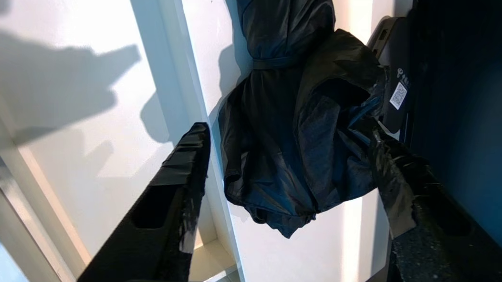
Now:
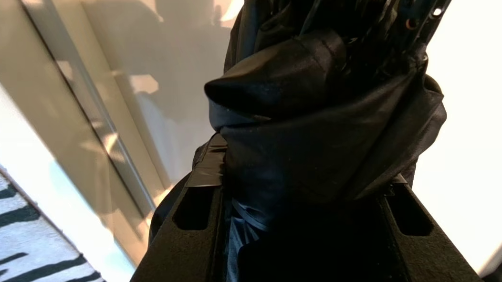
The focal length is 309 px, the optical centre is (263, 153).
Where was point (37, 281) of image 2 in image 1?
out of view
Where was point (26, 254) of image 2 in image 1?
out of view
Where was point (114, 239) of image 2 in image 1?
out of view
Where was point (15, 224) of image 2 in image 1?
out of view
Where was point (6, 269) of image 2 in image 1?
out of view
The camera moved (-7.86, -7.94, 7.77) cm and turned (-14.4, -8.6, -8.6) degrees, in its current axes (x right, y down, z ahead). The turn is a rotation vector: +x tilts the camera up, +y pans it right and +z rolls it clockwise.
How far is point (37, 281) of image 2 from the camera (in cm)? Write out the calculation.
In image 1: out of view, so can't triangulate
Estimated depth ~ 71.7 cm
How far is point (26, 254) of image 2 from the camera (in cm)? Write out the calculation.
In image 1: out of view, so can't triangulate
Estimated depth ~ 65.9 cm
